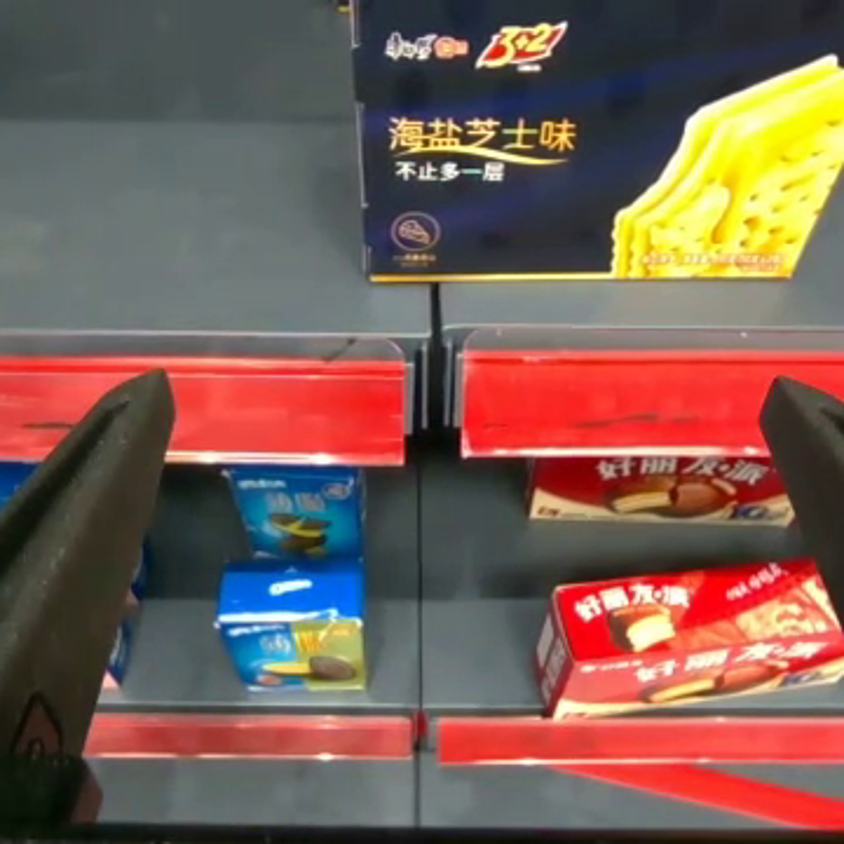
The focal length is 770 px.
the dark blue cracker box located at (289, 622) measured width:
98 mm
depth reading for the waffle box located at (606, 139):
235 mm
